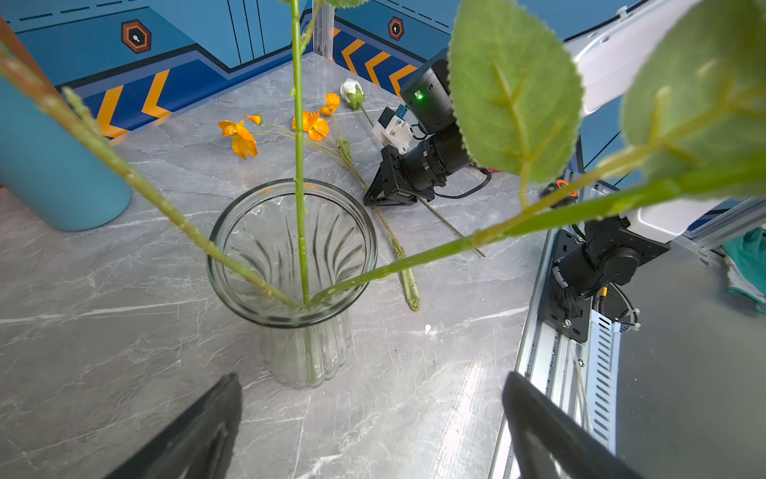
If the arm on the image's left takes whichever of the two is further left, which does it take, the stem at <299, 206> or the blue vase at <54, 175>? the blue vase
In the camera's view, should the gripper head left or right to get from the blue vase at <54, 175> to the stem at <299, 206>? right
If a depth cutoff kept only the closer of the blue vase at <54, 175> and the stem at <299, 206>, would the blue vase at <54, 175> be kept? no
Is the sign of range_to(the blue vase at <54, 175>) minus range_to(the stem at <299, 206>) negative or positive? positive
